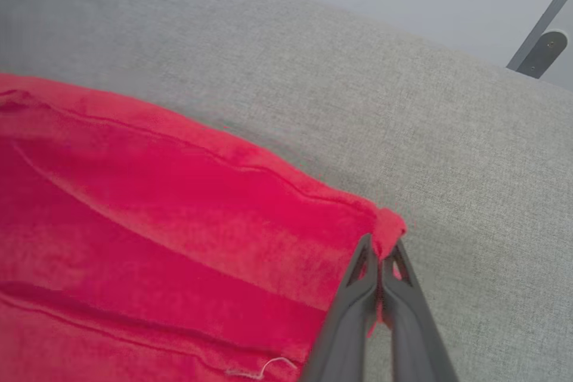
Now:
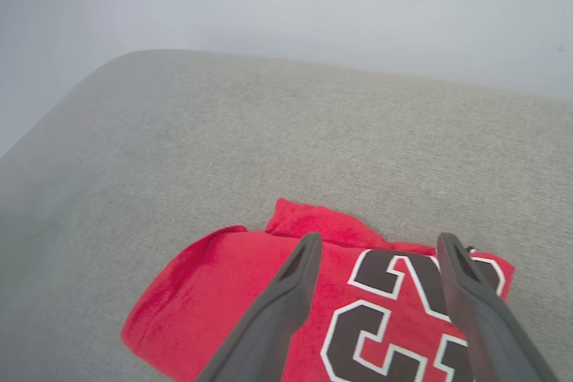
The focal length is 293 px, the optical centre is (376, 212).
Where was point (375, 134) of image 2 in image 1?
[199, 73]
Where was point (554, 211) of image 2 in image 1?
[405, 199]
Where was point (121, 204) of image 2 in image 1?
out of view
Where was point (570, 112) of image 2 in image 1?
[453, 71]
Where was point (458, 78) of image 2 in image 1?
[358, 1]
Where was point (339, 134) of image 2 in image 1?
[147, 68]
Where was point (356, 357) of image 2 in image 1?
out of view
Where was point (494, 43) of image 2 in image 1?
out of view
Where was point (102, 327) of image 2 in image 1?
out of view
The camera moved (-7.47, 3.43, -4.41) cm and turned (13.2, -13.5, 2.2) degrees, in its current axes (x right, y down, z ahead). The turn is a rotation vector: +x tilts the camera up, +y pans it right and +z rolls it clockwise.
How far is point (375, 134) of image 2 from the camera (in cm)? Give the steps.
Match in image 1: (199, 73)
Lens distortion: small
With the camera's turn undone = (199, 73) rotated by (-13.2, 13.5, -2.2) degrees = (288, 163)
Disparity in x = 288 - 375 = -87 px
Pixels from centre = 288 - 376 = -88 px
Depth = (focal length · move right - pixels from centre · move ahead) / disparity = (293 · (-7.47) - (-88) · (-4.41)) / (-87) = (-2188.71 - 388.08) / (-87) = -2576.79 / (-87) = 29.6 cm
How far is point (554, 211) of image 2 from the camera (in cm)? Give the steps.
Match in image 1: (405, 199)
Lens distortion: small
With the camera's turn undone = (405, 199) rotated by (-13.2, 13.5, -2.2) degrees = (480, 266)
Disparity in x = 480 - 554 = -74 px
Pixels from centre = 480 - 376 = 104 px
Depth = (focal length · move right - pixels from centre · move ahead) / disparity = (293 · (-7.47) - 104 · (-4.41)) / (-74) = (-2188.71 - (-458.64)) / (-74) = -1730.07 / (-74) = 23.4 cm
